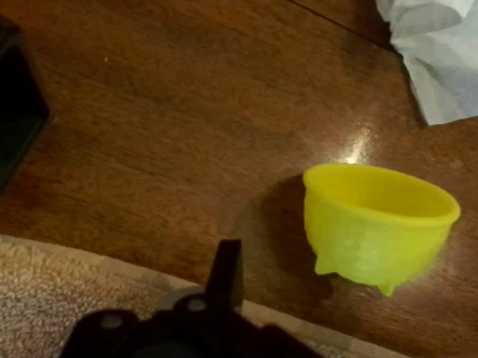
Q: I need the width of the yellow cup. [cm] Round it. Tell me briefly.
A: 5 centimeters or so.
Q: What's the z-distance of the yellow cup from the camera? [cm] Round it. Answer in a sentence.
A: The yellow cup sits about 16 centimeters away.
